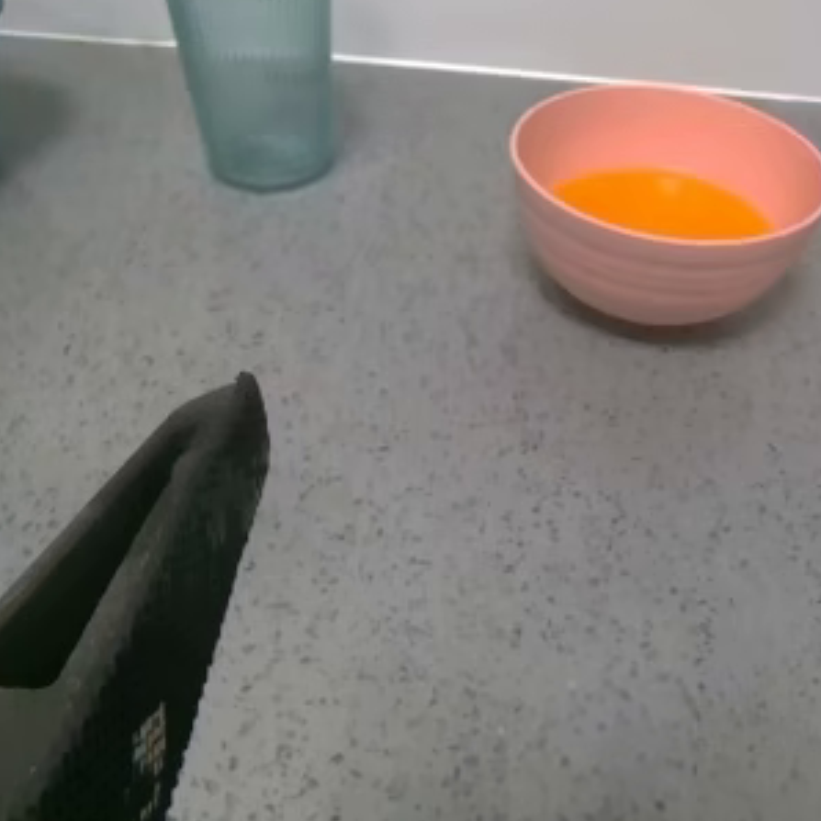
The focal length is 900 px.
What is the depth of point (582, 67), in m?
0.62
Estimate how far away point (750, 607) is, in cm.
32.0
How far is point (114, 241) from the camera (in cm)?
45.8
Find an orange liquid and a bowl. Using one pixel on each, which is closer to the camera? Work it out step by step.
Orange liquid: pixel (659, 202), depth ≈ 46.4 cm
Bowl: pixel (659, 279), depth ≈ 37.7 cm
Depths: 37.7 < 46.4
Closer: bowl
